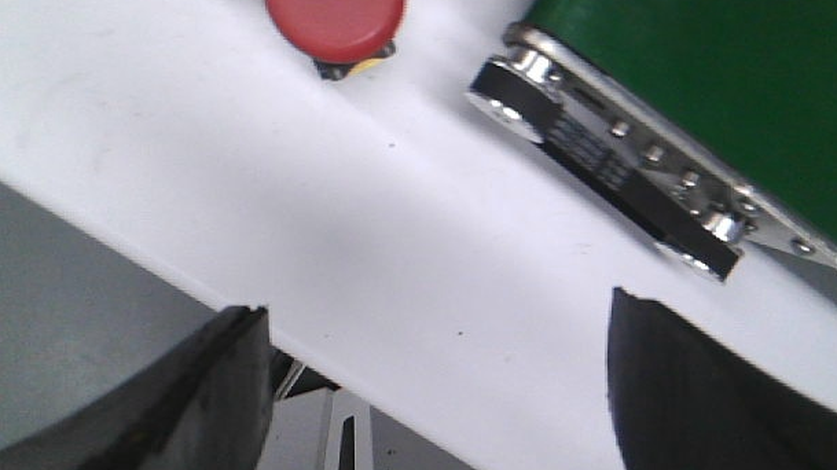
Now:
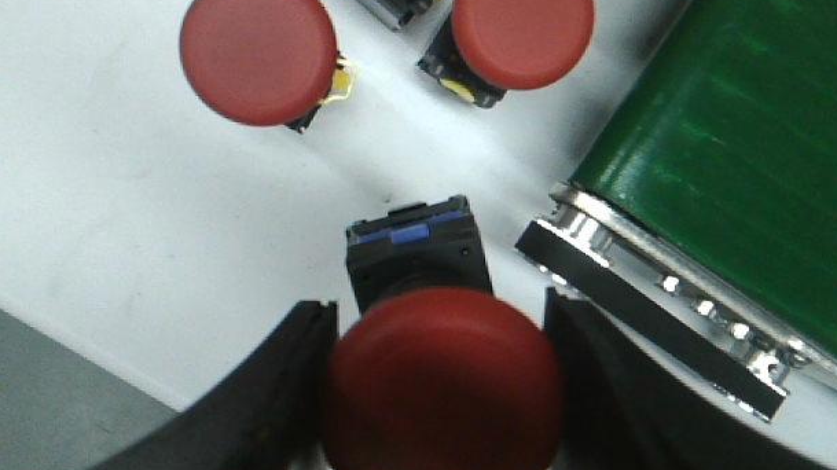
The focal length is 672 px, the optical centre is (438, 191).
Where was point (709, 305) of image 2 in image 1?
[659, 152]
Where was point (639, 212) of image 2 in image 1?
[589, 50]
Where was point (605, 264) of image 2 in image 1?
[557, 101]
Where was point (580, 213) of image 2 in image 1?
[532, 51]
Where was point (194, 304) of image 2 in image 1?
[161, 164]
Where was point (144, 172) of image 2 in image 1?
[109, 29]
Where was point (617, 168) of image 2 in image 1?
[568, 6]
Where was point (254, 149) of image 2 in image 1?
[219, 10]
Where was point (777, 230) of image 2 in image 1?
[723, 73]
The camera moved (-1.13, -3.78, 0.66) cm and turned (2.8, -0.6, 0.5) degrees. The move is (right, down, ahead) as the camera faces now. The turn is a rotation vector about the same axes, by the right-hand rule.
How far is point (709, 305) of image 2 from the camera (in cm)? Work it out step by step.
Same point in image 1: (659, 152)
Lens distortion: small
With the camera's turn undone = (659, 152) rotated by (-2.8, 0.6, -0.5) degrees = (666, 183)
Disparity in y = 183 − 305 = -122 px
Pixels from centre = 183 − 191 = -8 px
Depth = (focal length × move down − pixels from centre × move ahead) / disparity = (672 × (-3.78) − (-8) × 0.66) / (-122) = (-2540.16 − (-5.28)) / (-122) = -2534.88 / (-122) = 20.8 cm
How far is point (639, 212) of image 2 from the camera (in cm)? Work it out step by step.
Same point in image 1: (589, 50)
Lens distortion: small
With the camera's turn undone = (589, 50) rotated by (-2.8, 0.6, -0.5) degrees = (594, 82)
Disparity in y = 82 − 212 = -130 px
Pixels from centre = 82 − 191 = -109 px
Depth = (focal length × move down − pixels from centre × move ahead) / disparity = (672 × (-3.78) − (-109) × 0.66) / (-130) = (-2540.16 − (-71.94)) / (-130) = -2468.22 / (-130) = 19.0 cm
